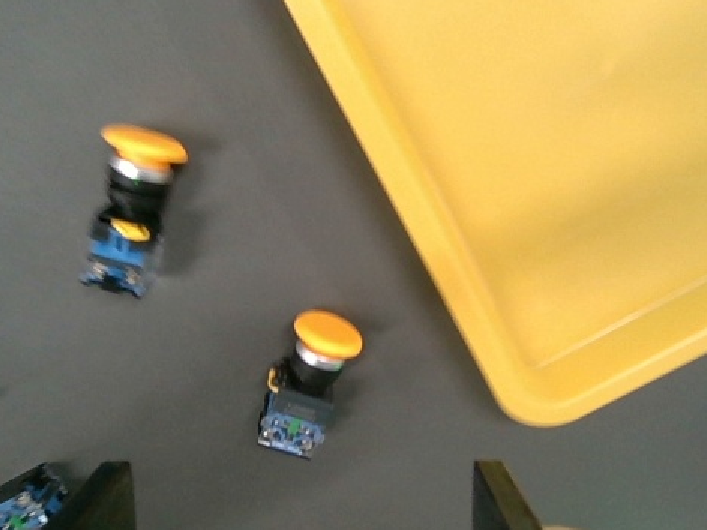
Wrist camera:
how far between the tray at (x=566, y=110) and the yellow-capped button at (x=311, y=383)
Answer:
It's about 200 mm.
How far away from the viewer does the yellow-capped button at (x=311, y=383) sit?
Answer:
318 mm.
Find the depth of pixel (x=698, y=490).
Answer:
The depth is 403 mm.
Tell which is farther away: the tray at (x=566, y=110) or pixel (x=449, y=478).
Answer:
Pixel (x=449, y=478) sits farther back.
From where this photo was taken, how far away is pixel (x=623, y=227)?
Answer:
Its depth is about 335 mm.
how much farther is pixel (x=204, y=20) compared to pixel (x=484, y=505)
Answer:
144 mm farther.
